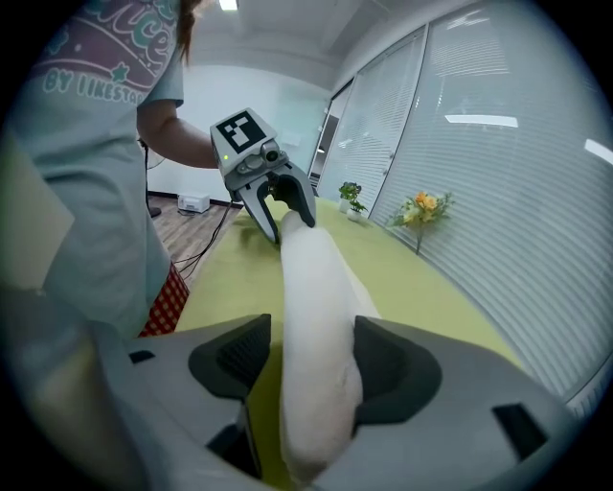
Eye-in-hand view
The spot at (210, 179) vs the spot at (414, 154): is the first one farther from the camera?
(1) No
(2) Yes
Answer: 2
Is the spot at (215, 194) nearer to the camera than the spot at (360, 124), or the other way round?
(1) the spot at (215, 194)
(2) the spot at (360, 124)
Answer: 2
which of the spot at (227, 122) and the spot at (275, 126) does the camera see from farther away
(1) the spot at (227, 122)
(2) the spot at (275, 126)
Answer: 2
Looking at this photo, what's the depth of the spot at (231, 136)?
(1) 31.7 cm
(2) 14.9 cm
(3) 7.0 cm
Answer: 2
